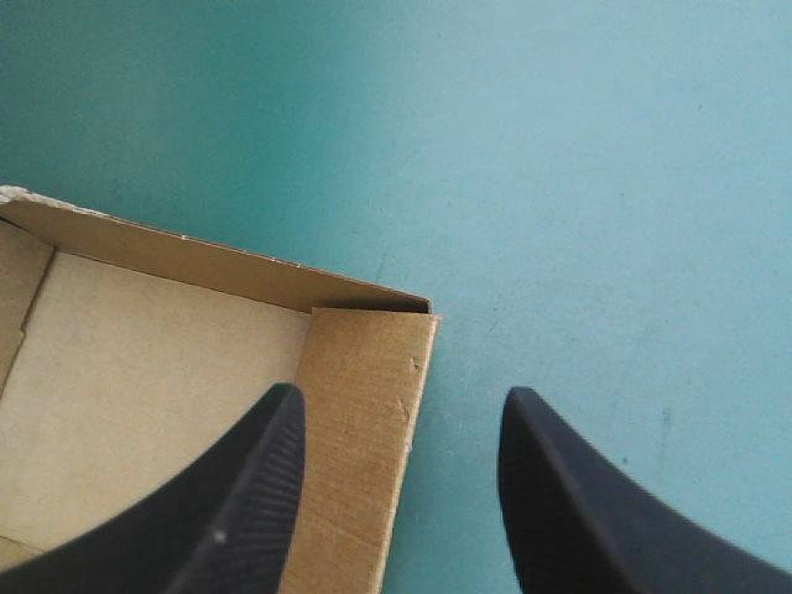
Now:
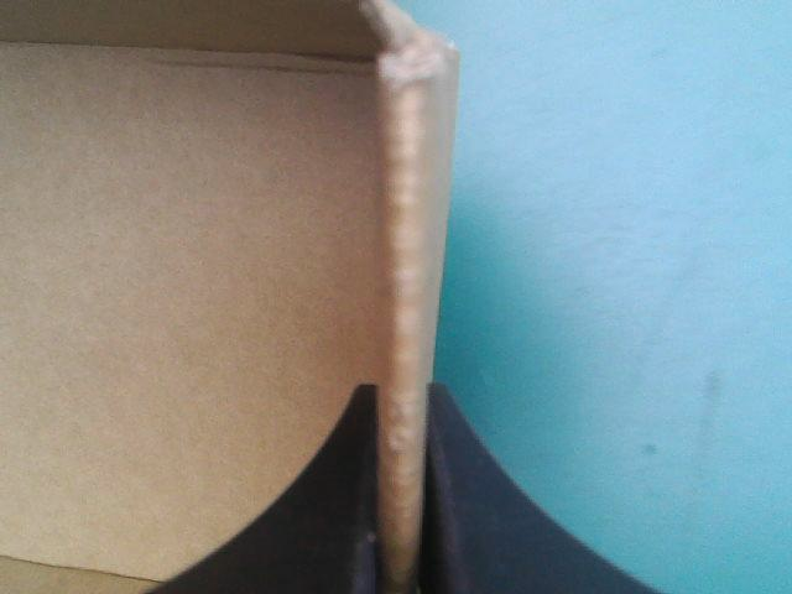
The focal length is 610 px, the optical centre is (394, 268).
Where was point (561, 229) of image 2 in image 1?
[571, 294]
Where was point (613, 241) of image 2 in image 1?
[606, 308]
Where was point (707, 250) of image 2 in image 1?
[667, 322]
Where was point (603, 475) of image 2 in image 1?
hidden
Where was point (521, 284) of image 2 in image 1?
[541, 329]
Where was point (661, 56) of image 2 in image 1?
[642, 193]
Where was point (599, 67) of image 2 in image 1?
[603, 193]
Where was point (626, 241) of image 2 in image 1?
[615, 309]
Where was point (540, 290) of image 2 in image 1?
[554, 335]
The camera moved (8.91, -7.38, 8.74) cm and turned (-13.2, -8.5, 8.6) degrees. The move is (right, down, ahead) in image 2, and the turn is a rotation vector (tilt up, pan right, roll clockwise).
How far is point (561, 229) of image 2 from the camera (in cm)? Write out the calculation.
Match in image 1: (571, 294)
Lens distortion: small
Without the rotation = (571, 294) rotated by (13.2, 8.5, -8.6) degrees = (671, 113)
Parallax in y = 113 - 229 = -116 px
Pixels from centre = 113 - 268 = -155 px
Depth = (focal length * move down - pixels from centre * move ahead) / parallax = (610 * (-7.38) - (-155) * 8.74) / (-116) = (-4501.8 - (-1354.7)) / (-116) = -3147.1 / (-116) = 27.1 cm
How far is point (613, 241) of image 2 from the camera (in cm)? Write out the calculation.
Match in image 1: (606, 308)
Lens distortion: small
Without the rotation = (606, 308) rotated by (13.2, 8.5, -8.6) degrees = (712, 122)
Parallax in y = 122 - 241 = -119 px
Pixels from centre = 122 - 268 = -146 px
Depth = (focal length * move down - pixels from centre * move ahead) / parallax = (610 * (-7.38) - (-146) * 8.74) / (-119) = (-4501.8 - (-1276.04)) / (-119) = -3225.76 / (-119) = 27.1 cm
